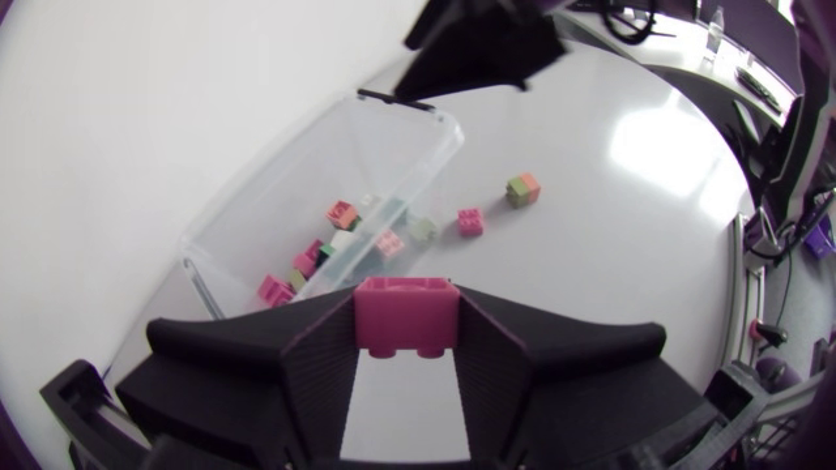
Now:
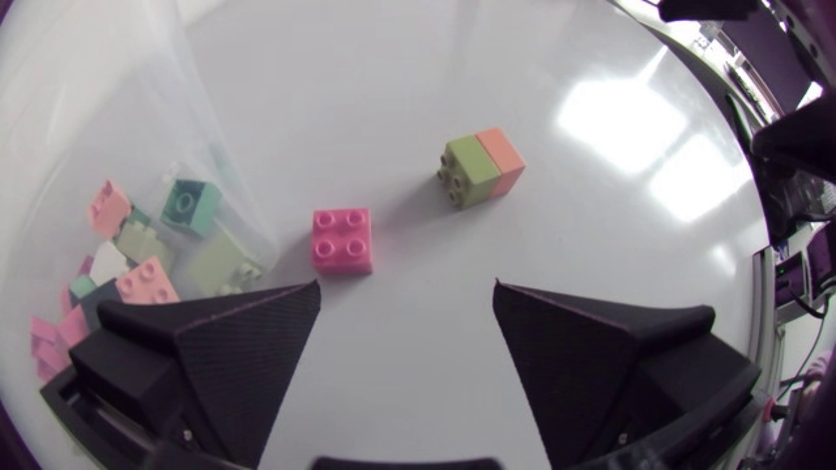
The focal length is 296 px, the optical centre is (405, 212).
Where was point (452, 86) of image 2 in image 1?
[508, 152]
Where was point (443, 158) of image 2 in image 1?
[506, 187]
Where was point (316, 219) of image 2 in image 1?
[459, 213]
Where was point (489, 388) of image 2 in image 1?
[535, 277]
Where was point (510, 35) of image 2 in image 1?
[538, 113]
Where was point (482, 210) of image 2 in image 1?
[526, 208]
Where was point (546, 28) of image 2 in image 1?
[562, 100]
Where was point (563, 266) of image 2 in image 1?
[565, 229]
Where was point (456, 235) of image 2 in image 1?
[515, 219]
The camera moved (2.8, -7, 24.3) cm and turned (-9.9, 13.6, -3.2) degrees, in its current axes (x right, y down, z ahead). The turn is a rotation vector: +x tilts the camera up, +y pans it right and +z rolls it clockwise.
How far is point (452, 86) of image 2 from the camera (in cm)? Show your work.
Same point in image 1: (508, 152)
Lens distortion: too large to triangulate
Depth: about 23.2 cm
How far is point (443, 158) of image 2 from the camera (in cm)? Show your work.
Same point in image 1: (506, 187)
Lens distortion: small
Corrected for the turn = (506, 187) rotated by (9.9, -13.6, 3.2) degrees = (436, 140)
Shift in y = 140 - 158 = -18 px
Pixels from centre = 140 - 212 = -72 px
Depth = (focal length * move down - pixels from centre * move ahead) / shift = (296 * (-7) - (-72) * 24.3) / (-18) = (-2072 - (-1749.6)) / (-18) = -322.4 / (-18) = 17.9 cm
